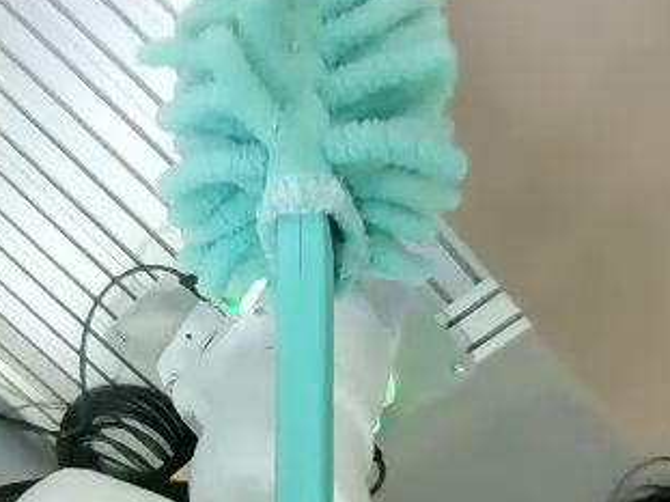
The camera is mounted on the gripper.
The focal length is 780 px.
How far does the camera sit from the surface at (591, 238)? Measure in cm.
45.1
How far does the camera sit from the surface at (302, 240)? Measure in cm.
13.1
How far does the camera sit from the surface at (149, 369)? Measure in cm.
67.5
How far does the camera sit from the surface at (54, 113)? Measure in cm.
59.8
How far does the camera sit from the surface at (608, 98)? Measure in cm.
41.7
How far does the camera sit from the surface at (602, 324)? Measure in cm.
47.2
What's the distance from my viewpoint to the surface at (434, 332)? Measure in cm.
63.5
